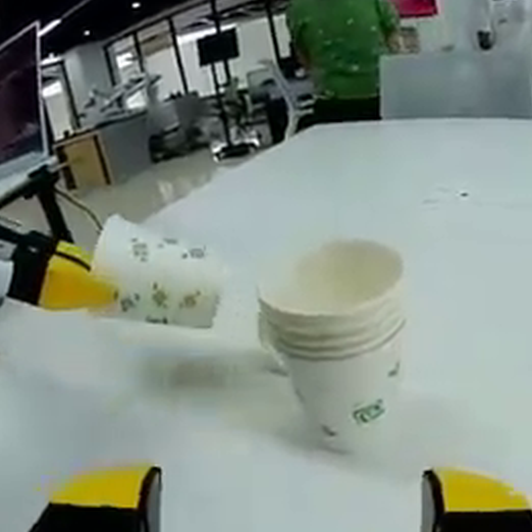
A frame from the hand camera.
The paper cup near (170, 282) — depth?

10.0 inches.

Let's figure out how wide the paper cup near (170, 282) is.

2.2 inches.

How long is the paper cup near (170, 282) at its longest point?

3.2 inches.

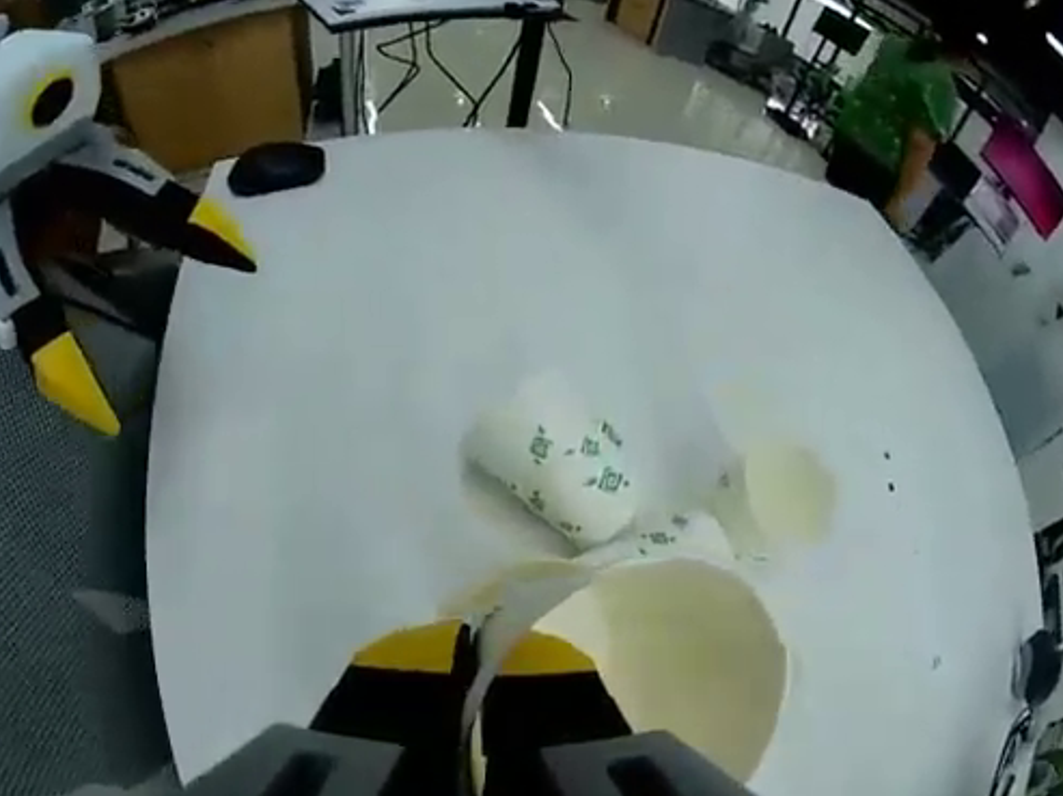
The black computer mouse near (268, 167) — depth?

13.9 inches.

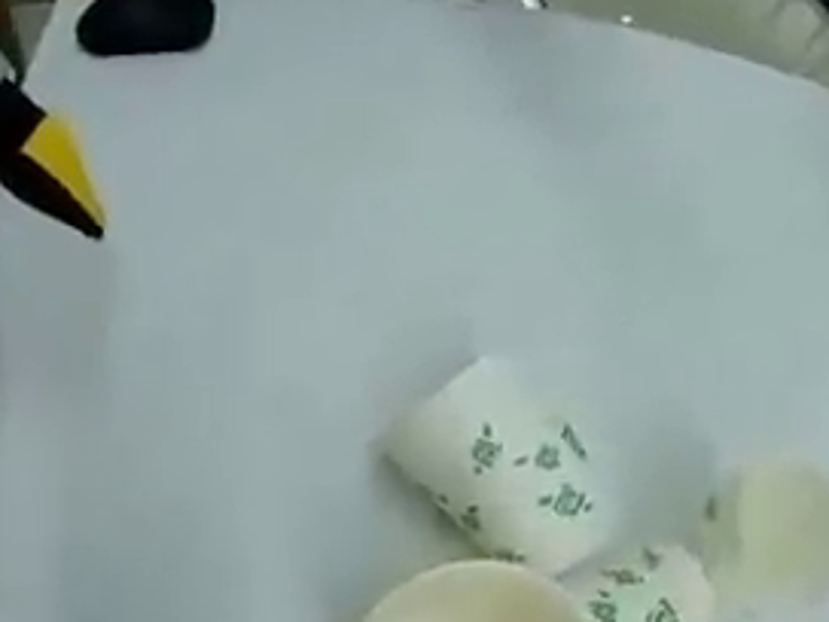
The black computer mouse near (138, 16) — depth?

14.3 inches.

